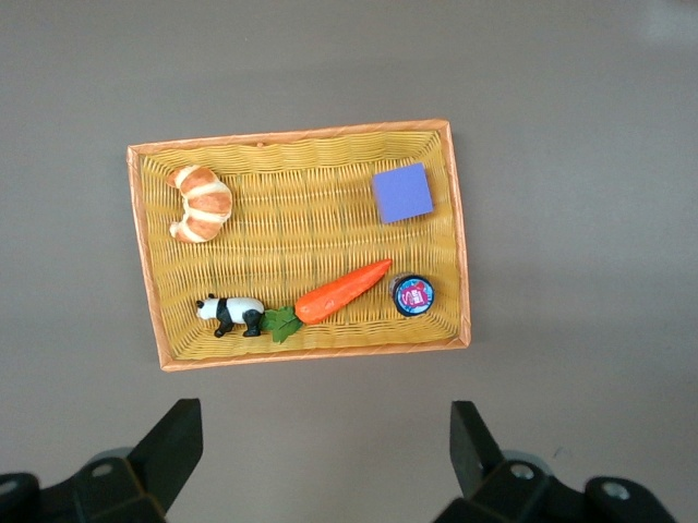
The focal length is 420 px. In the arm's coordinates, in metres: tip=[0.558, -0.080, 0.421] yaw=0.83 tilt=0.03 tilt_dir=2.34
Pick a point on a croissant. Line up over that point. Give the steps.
Croissant: at (207, 196)
Going straight down, the gripper lands at: (344, 298)
Gap right in the picture ≈ -0.166 m
Gap up in the picture ≈ 0.133 m
Picture right, in the arm's axes = (cos(yaw), sin(yaw)) = (cos(0.83), sin(0.83)) = (0.675, 0.738)
Picture up, in the arm's axes = (-sin(yaw), cos(yaw)) = (-0.738, 0.675)
Move = gap right * picture right + gap up * picture up = -0.166 * (0.675, 0.738) + 0.133 * (-0.738, 0.675) = (-0.210, -0.033) m
New position = tip + move = (0.558, -0.080) + (-0.210, -0.033) = (0.348, -0.113) m
Distance to move = sqrt((-0.210)^2 + (-0.033)^2) = 0.213 m
Lined up already (within 0.02 m)? 0.213 >= 0.02, so no
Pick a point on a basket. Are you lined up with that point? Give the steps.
Basket: at (303, 226)
Going straight down, the gripper lands at: (344, 298)
Gap right in the picture ≈ -0.054 m
Gap up in the picture ≈ 0.096 m
Picture right, in the arm's axes = (cos(yaw), sin(yaw)) = (cos(0.83), sin(0.83)) = (0.675, 0.738)
Picture up, in the arm's axes = (-sin(yaw), cos(yaw)) = (-0.738, 0.675)
Move = gap right * picture right + gap up * picture up = -0.054 * (0.675, 0.738) + 0.096 * (-0.738, 0.675) = (-0.107, 0.025) m
New position = tip + move = (0.558, -0.080) + (-0.107, 0.025) = (0.451, -0.055) m
Distance to move = sqrt((-0.107)^2 + 0.025^2) = 0.110 m
Lined up (within 0.02 m)? 0.110 >= 0.02, so no
